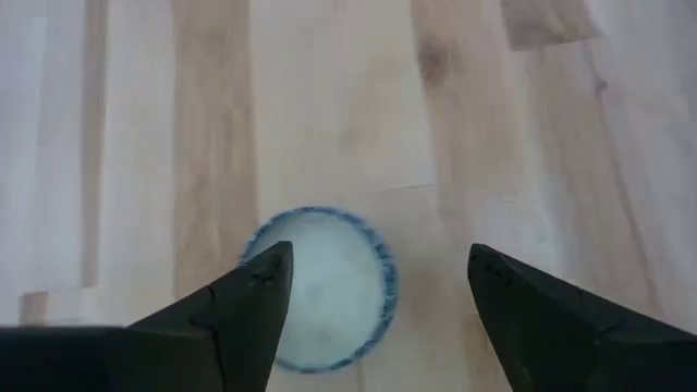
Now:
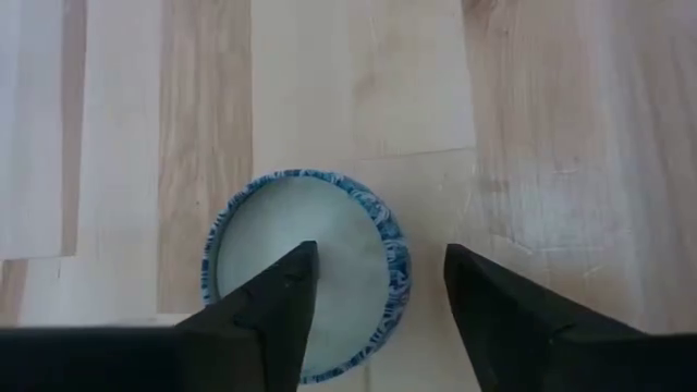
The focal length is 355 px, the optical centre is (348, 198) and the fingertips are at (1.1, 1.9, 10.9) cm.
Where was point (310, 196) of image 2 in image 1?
[322, 227]
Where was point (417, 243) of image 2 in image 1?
[401, 261]
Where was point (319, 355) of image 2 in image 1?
[326, 348]
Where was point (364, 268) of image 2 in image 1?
[362, 282]
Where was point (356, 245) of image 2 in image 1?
[356, 264]
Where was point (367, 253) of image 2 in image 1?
[364, 270]
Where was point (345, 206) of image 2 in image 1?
[349, 234]
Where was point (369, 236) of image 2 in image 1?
[367, 257]
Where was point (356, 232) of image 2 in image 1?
[357, 254]
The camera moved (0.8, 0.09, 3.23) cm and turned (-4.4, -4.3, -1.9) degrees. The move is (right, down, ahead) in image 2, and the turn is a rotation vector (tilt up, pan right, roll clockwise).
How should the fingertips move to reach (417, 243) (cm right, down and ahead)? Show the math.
In image 1: (401, 261)
Lens distortion: small
With the camera's turn undone = (401, 261) rotated by (4.4, 4.3, 1.9) degrees = (426, 236)
Shift in x = 426 − 417 = 9 px, too small to triangulate
Depth by eye ≈ 12.6 cm
Right of the camera = (x − centre x) × depth / focal length = (417 − 348) × 12.6 / 355 = 2.4 cm
Down from the camera = (y − centre y) × depth / focal length = (243 − 198) × 12.6 / 355 = 1.6 cm
Offset = (right, down, depth) − fingertips = (2.4, 1.6, 12.6) − (1.1, 1.9, 10.9) = (1.3, -0.3, 1.7) cm
Between the fingers? no
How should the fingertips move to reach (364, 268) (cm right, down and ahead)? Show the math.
In image 1: (362, 282)
Lens distortion: small, but the parallax is too slight for a reliable depth
Depth by eye ≈ 10.4 cm
Right of the camera = (x − centre x) × depth / focal length = (364 − 348) × 10.4 / 355 = 0.5 cm
Down from the camera = (y − centre y) × depth / focal length = (268 − 198) × 10.4 / 355 = 2.1 cm
Offset = (right, down, depth) − fingertips = (0.5, 2.1, 10.4) − (1.1, 1.9, 10.9) = (-0.6, 0.2, -0.5) cm
Between the fingers? yes
